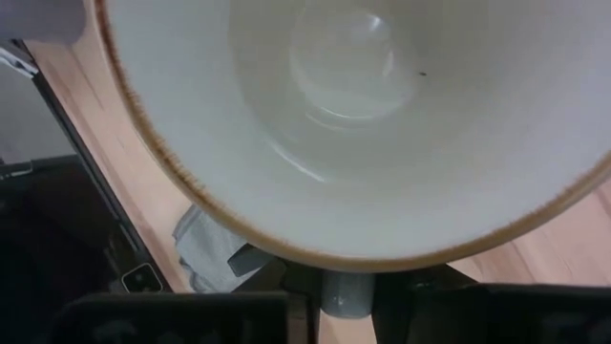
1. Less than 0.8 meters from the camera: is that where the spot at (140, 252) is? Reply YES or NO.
YES
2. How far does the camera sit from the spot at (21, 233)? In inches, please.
26.7 inches.
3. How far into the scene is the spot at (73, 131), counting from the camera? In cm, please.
41.5 centimeters, roughly.
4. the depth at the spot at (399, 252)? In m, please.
Roughly 0.062 meters from the viewpoint.
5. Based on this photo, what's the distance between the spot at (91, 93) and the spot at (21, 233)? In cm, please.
The distance is about 51.0 centimeters.
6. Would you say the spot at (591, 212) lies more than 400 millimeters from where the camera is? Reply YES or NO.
NO
